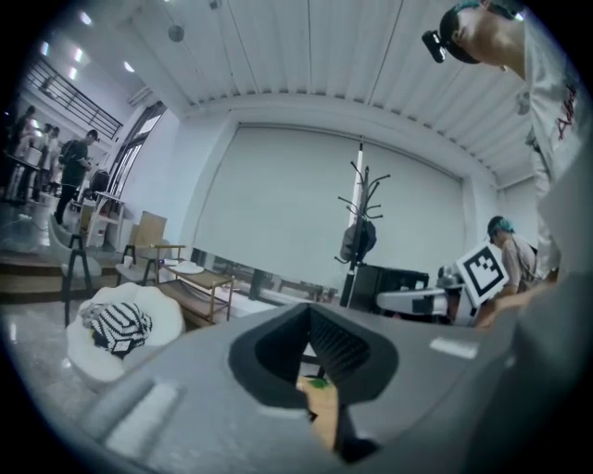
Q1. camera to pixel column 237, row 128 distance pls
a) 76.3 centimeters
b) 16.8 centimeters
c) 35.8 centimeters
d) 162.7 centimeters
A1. d)

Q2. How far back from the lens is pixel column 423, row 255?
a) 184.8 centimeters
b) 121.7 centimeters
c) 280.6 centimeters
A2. b)

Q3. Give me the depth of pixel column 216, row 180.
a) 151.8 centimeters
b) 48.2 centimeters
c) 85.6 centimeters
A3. a)

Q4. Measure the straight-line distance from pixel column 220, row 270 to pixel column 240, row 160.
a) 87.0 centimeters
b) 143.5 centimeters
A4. b)

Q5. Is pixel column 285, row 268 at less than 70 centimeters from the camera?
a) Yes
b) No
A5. b)

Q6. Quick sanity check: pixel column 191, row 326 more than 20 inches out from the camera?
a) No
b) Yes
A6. b)

